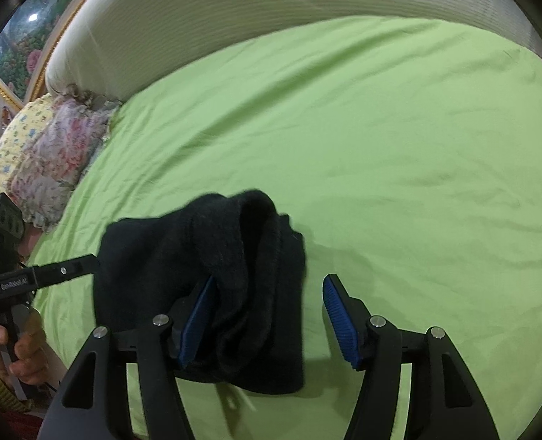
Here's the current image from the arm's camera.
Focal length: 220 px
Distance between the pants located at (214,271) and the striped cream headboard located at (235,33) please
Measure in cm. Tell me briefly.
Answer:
Around 44.8 centimeters.
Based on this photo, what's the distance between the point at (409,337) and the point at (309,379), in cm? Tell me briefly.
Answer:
approx 10.0 centimeters
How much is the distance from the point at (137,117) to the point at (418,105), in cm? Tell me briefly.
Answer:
roughly 52.5 centimeters
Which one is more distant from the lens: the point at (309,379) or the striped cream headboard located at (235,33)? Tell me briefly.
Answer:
The striped cream headboard located at (235,33), by depth.
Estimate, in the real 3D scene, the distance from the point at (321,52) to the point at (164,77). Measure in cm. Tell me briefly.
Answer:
My estimate is 36.7 centimeters.
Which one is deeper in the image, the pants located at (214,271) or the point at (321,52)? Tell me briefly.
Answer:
That's the point at (321,52).
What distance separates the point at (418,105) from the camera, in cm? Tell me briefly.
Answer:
That's 17.3 centimeters.
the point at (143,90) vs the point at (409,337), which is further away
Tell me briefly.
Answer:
The point at (143,90) lies farther out.
